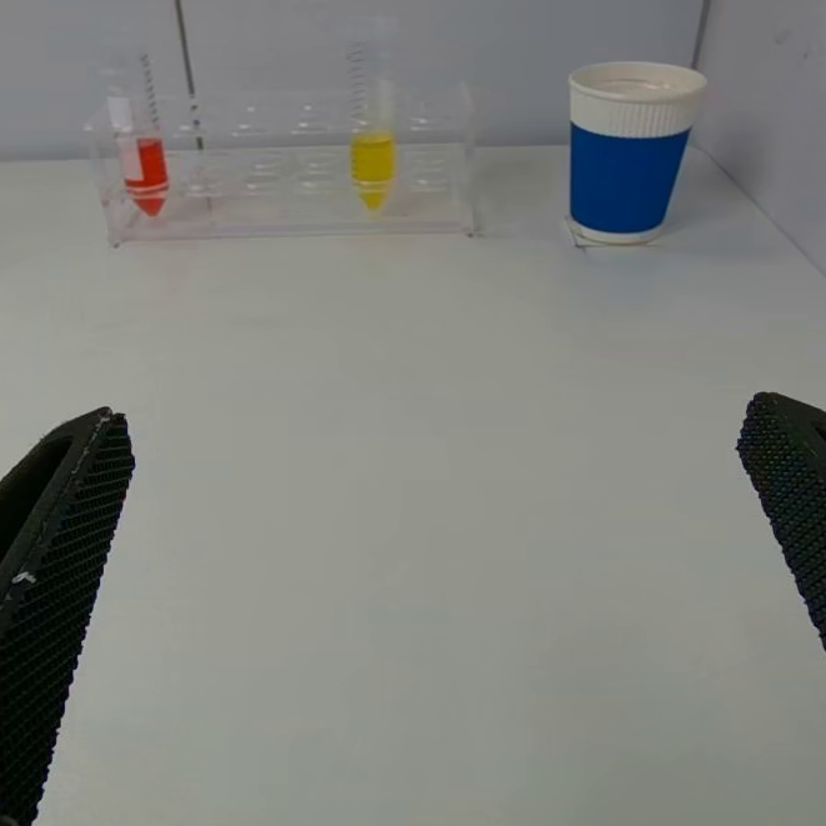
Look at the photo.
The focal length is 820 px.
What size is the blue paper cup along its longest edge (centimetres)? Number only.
10.8
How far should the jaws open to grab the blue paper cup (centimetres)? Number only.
6.3
